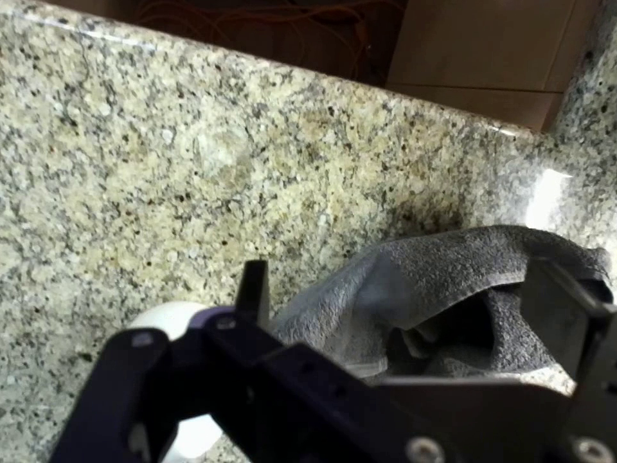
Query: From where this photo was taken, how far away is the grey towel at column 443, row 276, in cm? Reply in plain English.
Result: The camera is separated from the grey towel at column 443, row 276 by 39.8 cm.
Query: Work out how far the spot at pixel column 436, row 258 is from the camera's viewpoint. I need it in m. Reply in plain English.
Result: Along the camera's viewing axis, the spot at pixel column 436, row 258 is 0.407 m out.
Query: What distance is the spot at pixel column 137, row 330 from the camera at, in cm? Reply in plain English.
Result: The camera sees the spot at pixel column 137, row 330 at a depth of 11.0 cm.
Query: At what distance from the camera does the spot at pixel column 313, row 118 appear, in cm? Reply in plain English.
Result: The distance from the camera to the spot at pixel column 313, row 118 is 44.1 cm.
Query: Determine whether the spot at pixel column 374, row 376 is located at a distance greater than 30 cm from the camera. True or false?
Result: true
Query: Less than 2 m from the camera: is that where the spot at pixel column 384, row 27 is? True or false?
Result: true
